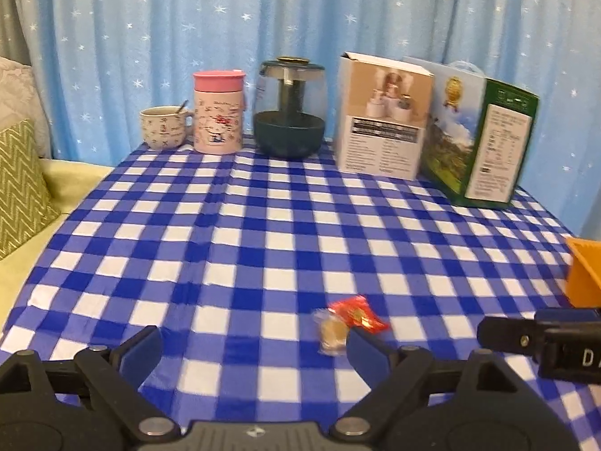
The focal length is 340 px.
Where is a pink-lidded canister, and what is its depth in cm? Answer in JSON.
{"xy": [219, 105], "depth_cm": 50.4}
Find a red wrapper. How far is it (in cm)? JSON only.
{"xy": [354, 310], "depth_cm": 25.8}
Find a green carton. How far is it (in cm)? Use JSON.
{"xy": [481, 120], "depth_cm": 35.6}
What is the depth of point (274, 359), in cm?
23.7
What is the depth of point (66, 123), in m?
0.998
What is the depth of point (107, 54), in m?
0.834
